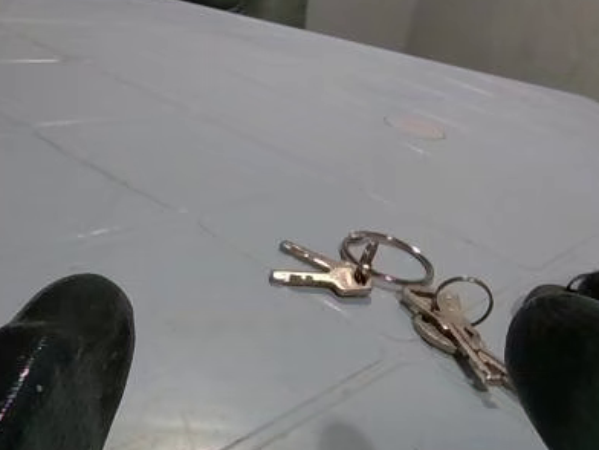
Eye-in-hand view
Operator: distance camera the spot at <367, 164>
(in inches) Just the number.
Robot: 15.1
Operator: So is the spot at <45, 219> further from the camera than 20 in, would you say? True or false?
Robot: false
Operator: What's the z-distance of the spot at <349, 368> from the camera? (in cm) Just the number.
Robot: 19.9
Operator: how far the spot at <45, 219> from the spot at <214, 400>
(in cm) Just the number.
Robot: 11.0
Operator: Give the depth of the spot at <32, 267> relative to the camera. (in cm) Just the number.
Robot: 20.6
